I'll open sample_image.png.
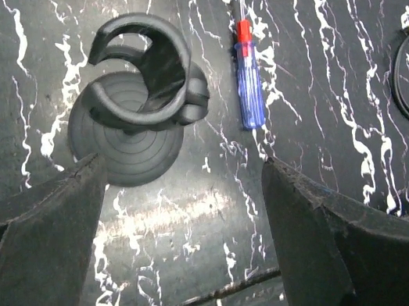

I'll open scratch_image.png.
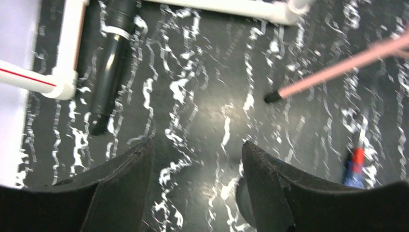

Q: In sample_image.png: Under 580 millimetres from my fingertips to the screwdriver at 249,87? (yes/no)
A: Yes.
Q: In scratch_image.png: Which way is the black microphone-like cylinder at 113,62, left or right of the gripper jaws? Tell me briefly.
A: To line up with the black microphone-like cylinder at 113,62, the gripper must shift left.
